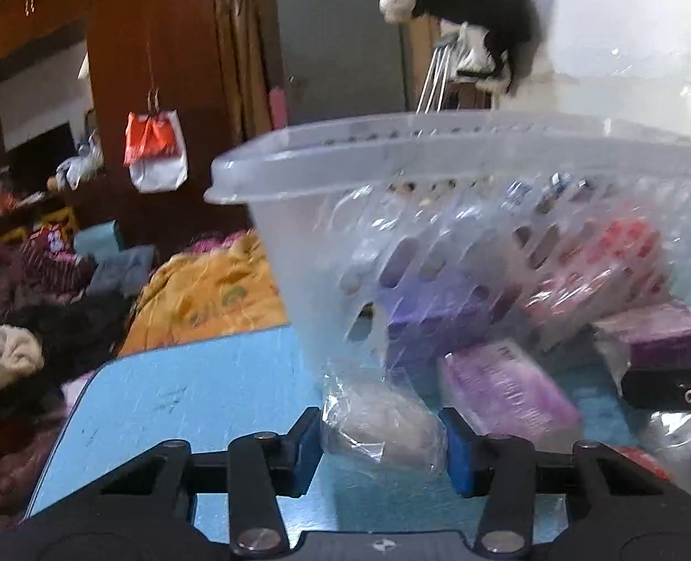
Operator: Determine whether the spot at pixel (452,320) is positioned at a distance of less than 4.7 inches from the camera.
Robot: No.
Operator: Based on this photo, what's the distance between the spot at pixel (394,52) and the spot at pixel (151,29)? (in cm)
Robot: 151.3 centimetres.
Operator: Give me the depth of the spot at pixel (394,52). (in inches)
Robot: 94.4 inches.
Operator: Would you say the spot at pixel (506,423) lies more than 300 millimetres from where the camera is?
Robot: No.
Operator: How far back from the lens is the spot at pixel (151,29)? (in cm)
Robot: 179.7 centimetres.
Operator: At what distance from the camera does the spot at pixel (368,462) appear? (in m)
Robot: 0.133 metres.
